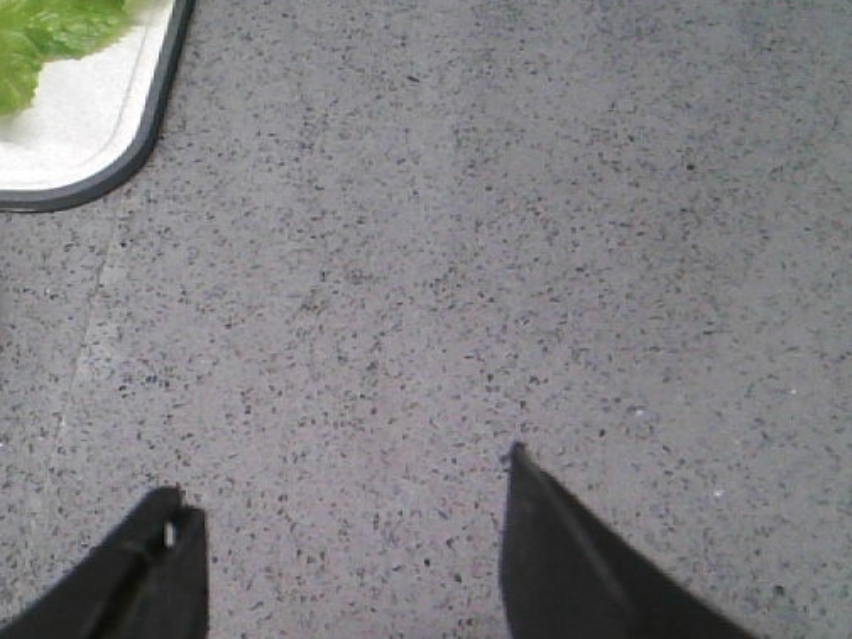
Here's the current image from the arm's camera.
Question: If we only count the gripper's forward direction, how far is the lettuce from the fingertips? No need to be exact. Reply in plain English.
Answer: 326 millimeters from the fingertips.

Question: Identify whether the lettuce is left or right of the gripper in the image. Reply in plain English.
Answer: That's left.

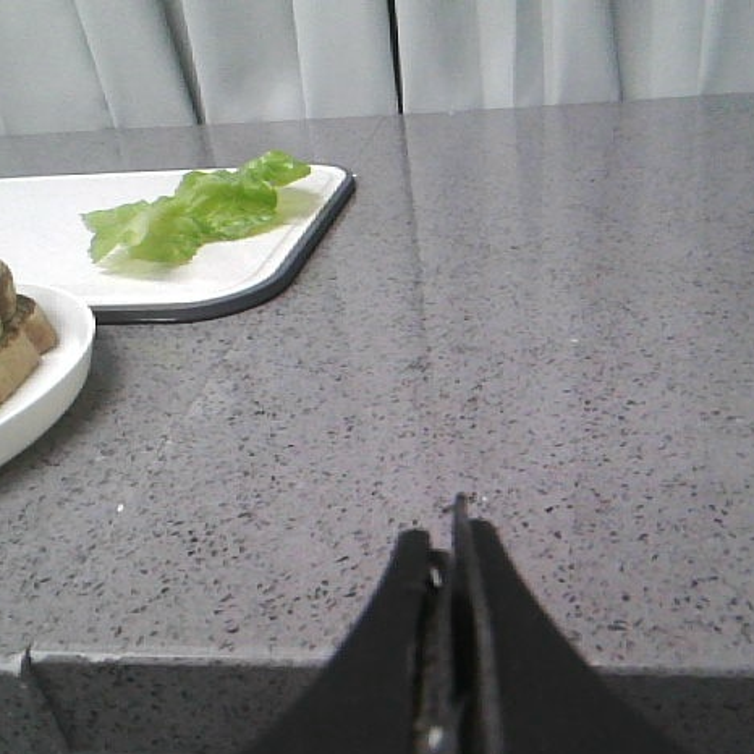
Question: If we only count the gripper's forward direction, how far is the lettuce from the fingertips? No need to be exact. Reply in plain English.
Answer: 369 millimeters from the fingertips.

Question: Identify whether the lettuce is left or right of the gripper in the image. Reply in plain English.
Answer: That's left.

